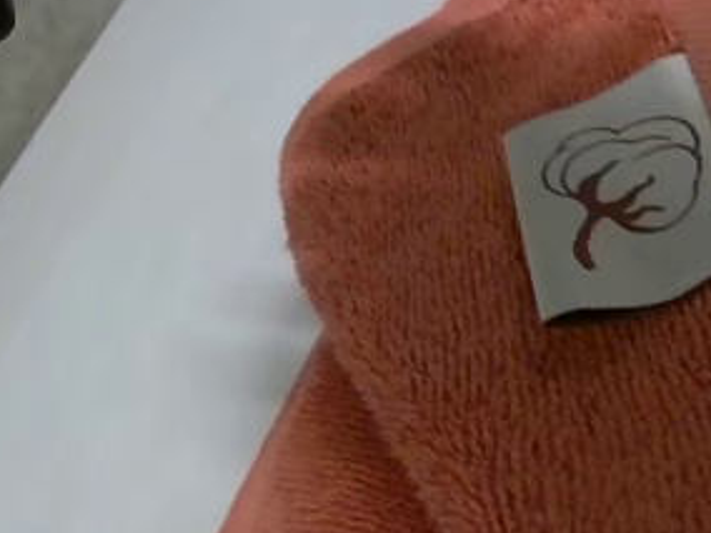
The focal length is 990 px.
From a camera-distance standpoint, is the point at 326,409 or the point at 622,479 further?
the point at 326,409

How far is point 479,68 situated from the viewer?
0.199 m

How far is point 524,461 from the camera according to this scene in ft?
0.443

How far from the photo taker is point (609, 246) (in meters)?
0.147

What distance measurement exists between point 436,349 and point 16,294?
0.321 metres

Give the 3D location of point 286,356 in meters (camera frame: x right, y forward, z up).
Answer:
(-0.017, 0.248, -0.023)

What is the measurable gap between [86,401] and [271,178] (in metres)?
0.093

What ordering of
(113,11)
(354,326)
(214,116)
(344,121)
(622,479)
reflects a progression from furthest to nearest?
1. (113,11)
2. (214,116)
3. (344,121)
4. (354,326)
5. (622,479)

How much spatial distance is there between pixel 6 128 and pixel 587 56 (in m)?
0.487

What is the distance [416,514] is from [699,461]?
53mm

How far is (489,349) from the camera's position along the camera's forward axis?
15.2cm

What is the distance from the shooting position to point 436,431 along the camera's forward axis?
0.493 feet

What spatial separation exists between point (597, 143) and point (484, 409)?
50 mm

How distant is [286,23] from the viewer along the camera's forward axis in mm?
387

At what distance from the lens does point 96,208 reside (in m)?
0.422

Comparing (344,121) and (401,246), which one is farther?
(344,121)

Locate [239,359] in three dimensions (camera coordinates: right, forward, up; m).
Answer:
(-0.031, 0.263, -0.025)

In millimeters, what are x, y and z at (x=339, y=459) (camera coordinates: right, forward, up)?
(-3, 181, -36)

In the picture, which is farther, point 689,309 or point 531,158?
point 531,158

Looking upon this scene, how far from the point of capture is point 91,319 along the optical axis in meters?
0.353

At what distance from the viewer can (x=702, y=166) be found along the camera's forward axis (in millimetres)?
147

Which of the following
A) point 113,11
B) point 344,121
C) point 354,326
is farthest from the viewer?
point 113,11
